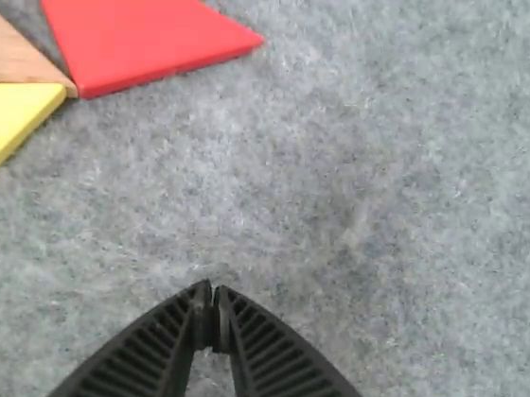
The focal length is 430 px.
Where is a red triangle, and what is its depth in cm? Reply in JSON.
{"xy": [118, 44], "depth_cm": 14.1}
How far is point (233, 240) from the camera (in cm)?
15.1
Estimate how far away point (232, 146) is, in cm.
15.6
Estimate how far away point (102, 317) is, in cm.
13.4
